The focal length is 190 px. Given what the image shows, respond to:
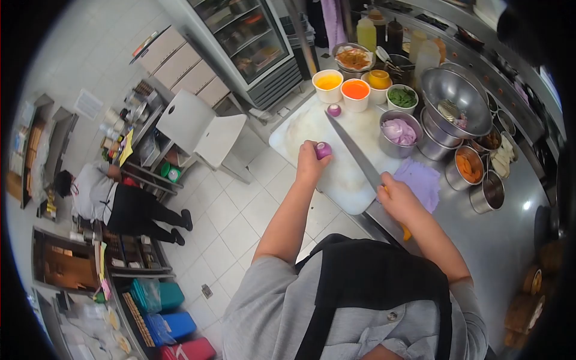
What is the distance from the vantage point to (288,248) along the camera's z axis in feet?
1.295

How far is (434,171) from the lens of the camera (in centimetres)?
43.6

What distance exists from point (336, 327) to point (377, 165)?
0.445m

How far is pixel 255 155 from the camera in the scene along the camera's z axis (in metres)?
1.752

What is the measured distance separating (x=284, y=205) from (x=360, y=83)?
45.7 centimetres

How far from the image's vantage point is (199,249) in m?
1.575

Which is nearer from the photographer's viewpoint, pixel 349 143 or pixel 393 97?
pixel 349 143

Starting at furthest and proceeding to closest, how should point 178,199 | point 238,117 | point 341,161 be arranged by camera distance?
point 178,199 → point 238,117 → point 341,161

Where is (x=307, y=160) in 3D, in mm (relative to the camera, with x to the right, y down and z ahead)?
(45, -67, 463)

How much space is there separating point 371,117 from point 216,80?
4.070ft

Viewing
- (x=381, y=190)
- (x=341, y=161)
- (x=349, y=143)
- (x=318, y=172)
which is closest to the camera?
(x=381, y=190)

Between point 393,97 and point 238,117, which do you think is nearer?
point 393,97

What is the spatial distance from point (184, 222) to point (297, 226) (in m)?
1.727

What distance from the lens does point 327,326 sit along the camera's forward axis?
159 mm

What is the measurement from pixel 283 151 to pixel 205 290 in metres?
1.572

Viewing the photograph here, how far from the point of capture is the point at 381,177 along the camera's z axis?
0.372 meters

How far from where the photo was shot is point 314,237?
51.99 inches

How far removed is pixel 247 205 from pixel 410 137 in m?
1.351

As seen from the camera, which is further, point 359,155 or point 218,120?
point 218,120

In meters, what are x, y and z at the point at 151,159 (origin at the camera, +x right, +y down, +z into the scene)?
(-1.316, -0.257, 1.391)

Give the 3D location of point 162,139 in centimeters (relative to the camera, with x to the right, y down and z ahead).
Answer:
(-121.6, -44.9, 141.6)

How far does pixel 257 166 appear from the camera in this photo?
1.692 meters

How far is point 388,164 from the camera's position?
469 mm
